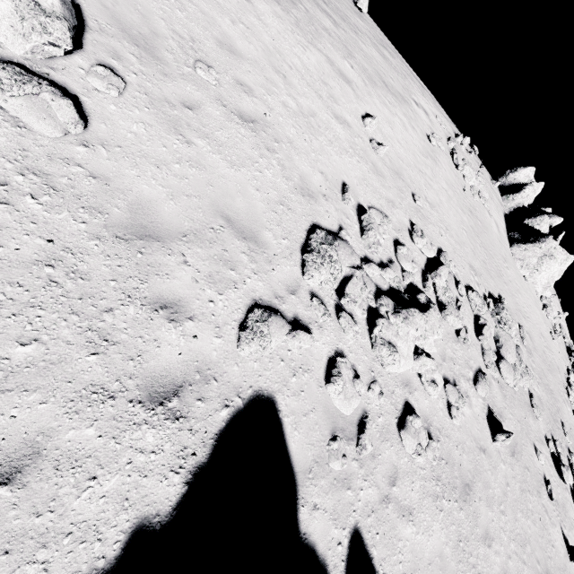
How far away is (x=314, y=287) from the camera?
6.03 metres

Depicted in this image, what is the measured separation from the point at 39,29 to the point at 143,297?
3.88 meters

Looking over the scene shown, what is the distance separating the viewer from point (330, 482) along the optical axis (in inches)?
183

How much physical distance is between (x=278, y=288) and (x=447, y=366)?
21.0 feet

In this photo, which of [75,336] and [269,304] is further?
[269,304]

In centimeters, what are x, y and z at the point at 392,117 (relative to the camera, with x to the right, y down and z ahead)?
(482, -774, 1313)

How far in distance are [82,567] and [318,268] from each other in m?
5.10

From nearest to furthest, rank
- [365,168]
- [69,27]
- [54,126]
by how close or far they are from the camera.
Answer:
[54,126] → [69,27] → [365,168]

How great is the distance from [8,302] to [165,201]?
2.39 metres

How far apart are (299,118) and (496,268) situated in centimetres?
1401

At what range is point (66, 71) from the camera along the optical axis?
430 cm

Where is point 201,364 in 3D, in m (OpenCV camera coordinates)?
(-1.18, 1.07, 3.96)

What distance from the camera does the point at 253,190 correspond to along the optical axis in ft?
19.4

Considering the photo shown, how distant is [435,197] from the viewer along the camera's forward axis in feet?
42.8

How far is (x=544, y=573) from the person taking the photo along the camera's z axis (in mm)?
8383

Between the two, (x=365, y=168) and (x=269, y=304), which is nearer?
(x=269, y=304)

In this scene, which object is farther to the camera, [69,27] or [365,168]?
[365,168]

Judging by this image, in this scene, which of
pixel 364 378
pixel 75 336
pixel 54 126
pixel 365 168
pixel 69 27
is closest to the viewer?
pixel 75 336

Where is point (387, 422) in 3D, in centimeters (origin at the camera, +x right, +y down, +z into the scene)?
(209, 285, 601)

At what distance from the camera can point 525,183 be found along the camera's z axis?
2311 centimetres

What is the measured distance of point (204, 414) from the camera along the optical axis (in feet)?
12.4

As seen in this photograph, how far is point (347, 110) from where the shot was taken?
10406 millimetres

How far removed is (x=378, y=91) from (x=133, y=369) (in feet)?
49.5
